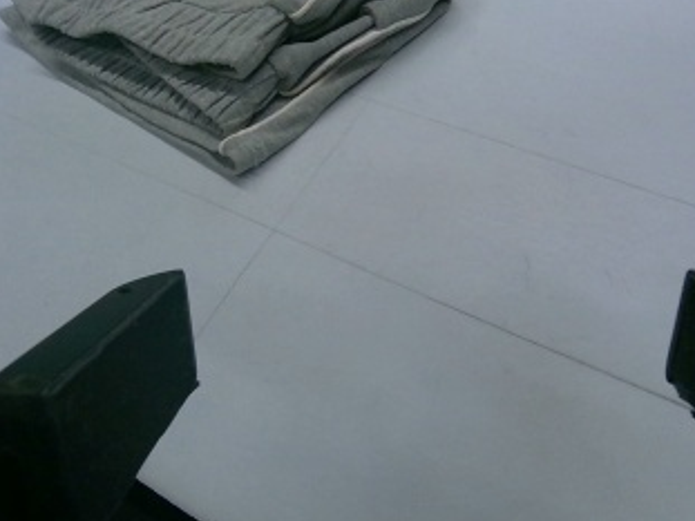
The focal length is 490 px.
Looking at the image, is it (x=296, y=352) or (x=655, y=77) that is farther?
(x=655, y=77)

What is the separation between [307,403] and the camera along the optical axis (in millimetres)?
184

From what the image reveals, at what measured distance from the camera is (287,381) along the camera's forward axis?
18.9cm

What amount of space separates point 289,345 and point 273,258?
42 mm

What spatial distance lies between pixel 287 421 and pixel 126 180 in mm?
149

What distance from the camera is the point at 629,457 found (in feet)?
0.526

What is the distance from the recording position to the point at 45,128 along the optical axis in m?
0.274

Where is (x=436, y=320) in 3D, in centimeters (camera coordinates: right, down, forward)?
(3.6, 2.4, 19.4)

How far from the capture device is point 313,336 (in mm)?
197

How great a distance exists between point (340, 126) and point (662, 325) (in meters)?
0.174

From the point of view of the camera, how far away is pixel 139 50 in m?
0.260

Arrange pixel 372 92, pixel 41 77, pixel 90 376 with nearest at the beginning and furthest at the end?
pixel 90 376
pixel 372 92
pixel 41 77

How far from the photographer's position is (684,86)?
0.793 feet

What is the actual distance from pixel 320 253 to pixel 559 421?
0.116 metres

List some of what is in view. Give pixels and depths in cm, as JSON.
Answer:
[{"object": "garment", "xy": [213, 57], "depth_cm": 23.1}]

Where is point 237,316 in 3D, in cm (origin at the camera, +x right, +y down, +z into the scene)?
(-4.5, 2.3, 20.5)

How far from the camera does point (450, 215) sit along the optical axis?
0.715 feet

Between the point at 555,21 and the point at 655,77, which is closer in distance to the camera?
the point at 655,77
